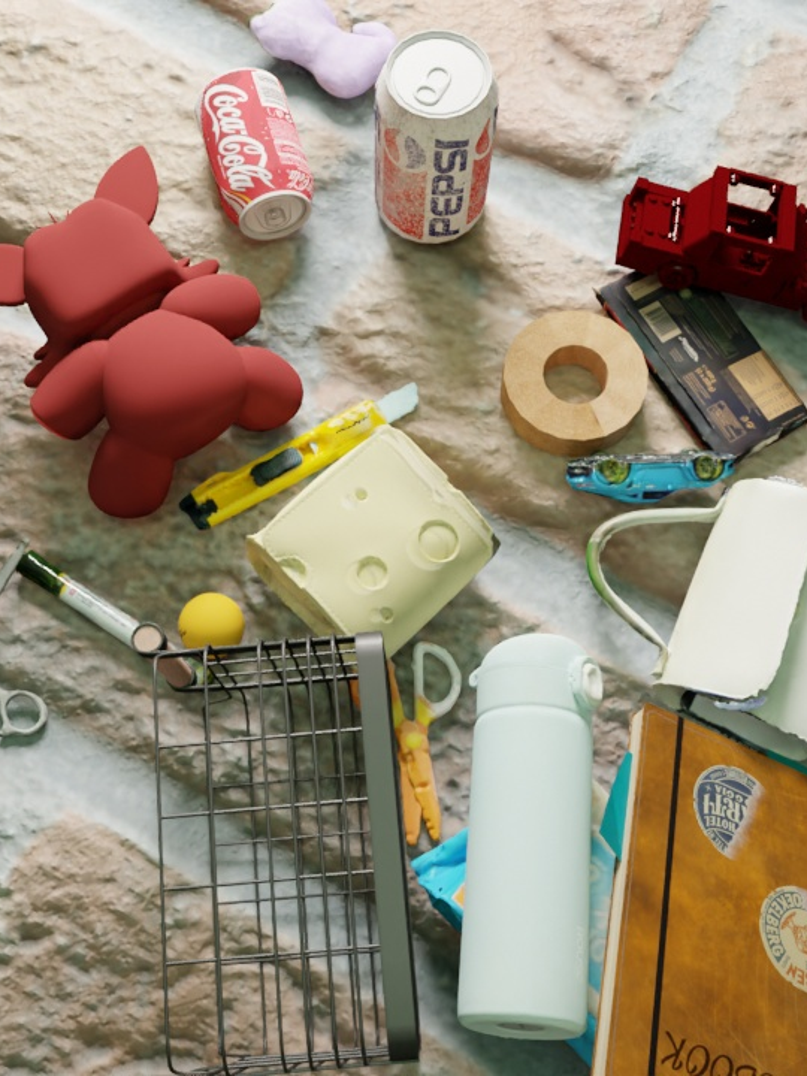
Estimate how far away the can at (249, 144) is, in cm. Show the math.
Edge pixels: (229, 71), (284, 237)
Actual size across the view ≈ 12.0 cm
Size in the image = √((284 − 229)² + (237 − 71)²) = 175 px
Focal length ≈ 1370 px
Depth = focal length × actual size ÷ size in the image = 1370 × 12.0 ÷ 175 = 93.9 cm
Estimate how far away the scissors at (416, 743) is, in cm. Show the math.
Edge pixels: (420, 642), (439, 841)
Actual size across the view ≈ 12.1 cm
Size in the image = √((439 − 420)² + (841 − 642)²) = 200 px
Depth = focal length × actual size ÷ size in the image = 1370 × 12.1 ÷ 200 = 82.9 cm
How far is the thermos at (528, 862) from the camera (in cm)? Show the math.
Edge pixels: (539, 633), (521, 1040)
Actual size across the view ≈ 21.6 cm
Size in the image = √((539 − 521)² + (1040 − 633)²) = 407 px
Depth = focal length × actual size ÷ size in the image = 1370 × 21.6 ÷ 407 = 72.7 cm
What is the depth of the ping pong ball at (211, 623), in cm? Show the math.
Edge pixels: (177, 620), (245, 620)
Actual size across the view ≈ 4.1 cm
Size in the image = 245 − 177 = 68 px
Depth = focal length × actual size ÷ size in the image = 1370 × 4.1 ÷ 68 = 82.6 cm
